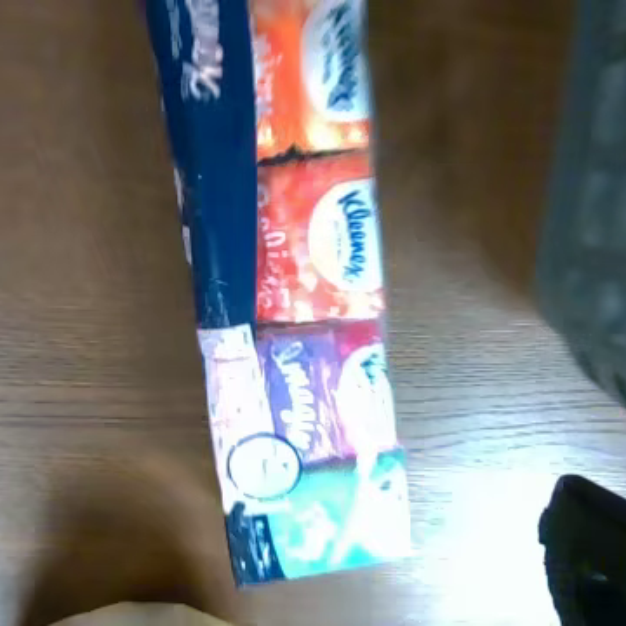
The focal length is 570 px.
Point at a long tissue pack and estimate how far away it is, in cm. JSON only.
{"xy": [263, 70], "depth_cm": 16.7}
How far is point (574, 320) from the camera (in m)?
0.224
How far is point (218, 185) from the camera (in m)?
0.177
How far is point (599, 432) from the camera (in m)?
0.283
